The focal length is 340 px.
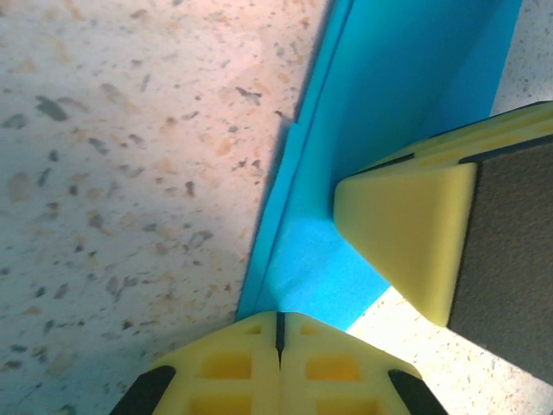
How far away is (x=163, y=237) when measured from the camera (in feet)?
0.243

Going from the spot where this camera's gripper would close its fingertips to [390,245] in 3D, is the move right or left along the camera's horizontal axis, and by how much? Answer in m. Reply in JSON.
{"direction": "right", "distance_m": 0.025}

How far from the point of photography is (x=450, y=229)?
0.066 metres

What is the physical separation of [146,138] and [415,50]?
88 mm

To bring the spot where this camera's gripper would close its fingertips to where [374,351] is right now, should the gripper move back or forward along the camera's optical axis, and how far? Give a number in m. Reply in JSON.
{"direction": "back", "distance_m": 0.024}

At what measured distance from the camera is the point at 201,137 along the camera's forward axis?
75 mm

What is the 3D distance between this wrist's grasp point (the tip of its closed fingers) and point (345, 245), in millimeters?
32

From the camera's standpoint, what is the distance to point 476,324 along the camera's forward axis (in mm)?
68

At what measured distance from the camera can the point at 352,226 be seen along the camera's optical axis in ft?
0.295

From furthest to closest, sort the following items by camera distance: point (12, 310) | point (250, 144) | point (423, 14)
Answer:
point (423, 14) → point (250, 144) → point (12, 310)

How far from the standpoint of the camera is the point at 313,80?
8.8cm

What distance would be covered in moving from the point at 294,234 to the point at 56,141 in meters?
0.059

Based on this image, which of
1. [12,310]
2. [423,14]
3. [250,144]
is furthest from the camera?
[423,14]

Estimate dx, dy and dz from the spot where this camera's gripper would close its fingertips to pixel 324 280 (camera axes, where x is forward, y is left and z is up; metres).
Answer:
(0.010, -0.013, 0.012)

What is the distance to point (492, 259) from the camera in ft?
0.209

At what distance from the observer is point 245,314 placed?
0.292 feet

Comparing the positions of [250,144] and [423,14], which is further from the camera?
[423,14]

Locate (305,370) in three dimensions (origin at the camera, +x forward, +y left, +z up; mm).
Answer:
(65, -6, -32)

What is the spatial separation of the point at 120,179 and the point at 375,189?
0.187ft

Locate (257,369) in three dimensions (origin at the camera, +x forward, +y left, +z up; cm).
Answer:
(6.3, 0.4, -3.0)

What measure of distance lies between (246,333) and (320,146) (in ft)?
0.168

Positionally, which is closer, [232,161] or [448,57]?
[232,161]

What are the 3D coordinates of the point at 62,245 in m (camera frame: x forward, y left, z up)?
(0.064, 0.041, -0.007)

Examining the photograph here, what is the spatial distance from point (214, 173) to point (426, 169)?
0.047 m

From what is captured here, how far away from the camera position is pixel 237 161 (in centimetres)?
8.1

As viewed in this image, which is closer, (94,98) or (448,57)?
(94,98)
